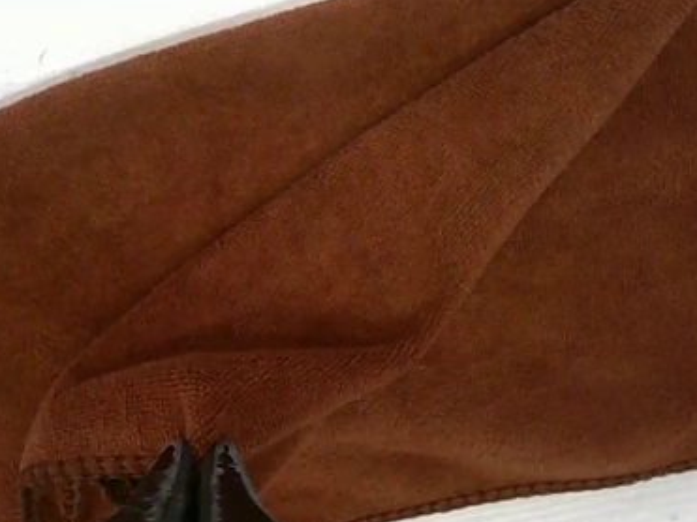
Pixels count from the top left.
depth of the rust-brown towel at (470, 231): 17.4 centimetres
lateral correction for the rust-brown towel: right: 6.3 centimetres
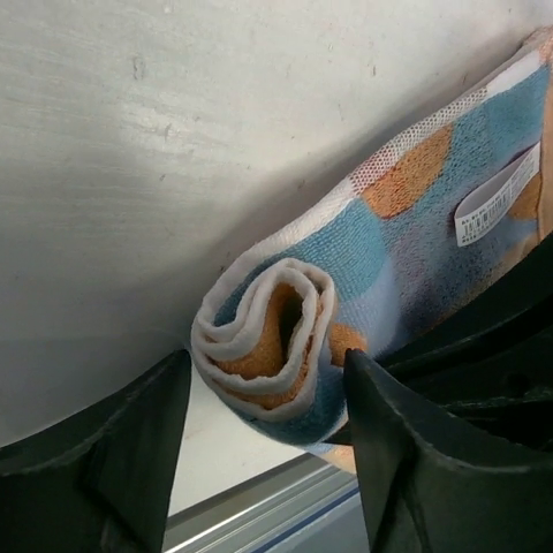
depth of the barcode label: 17.9 centimetres
lateral correction for the barcode label: right: 8.7 centimetres
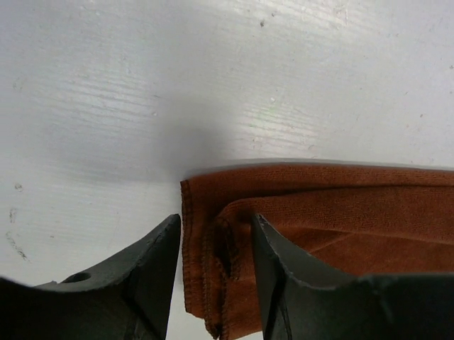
depth of the rust-brown towel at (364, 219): 18.3 centimetres
lateral correction for the rust-brown towel: right: 9.7 centimetres
